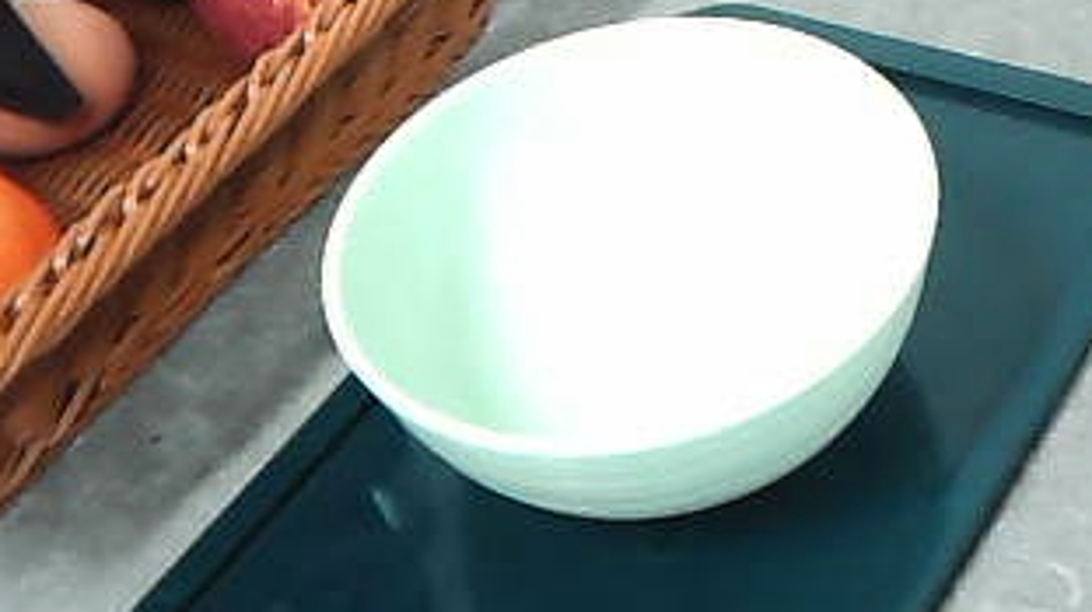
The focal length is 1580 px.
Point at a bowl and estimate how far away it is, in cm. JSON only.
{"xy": [628, 271], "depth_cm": 39.5}
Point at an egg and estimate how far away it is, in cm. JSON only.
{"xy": [82, 40], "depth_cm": 45.0}
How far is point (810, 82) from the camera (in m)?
0.365
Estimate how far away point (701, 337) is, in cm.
38.5
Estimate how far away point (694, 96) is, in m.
0.381
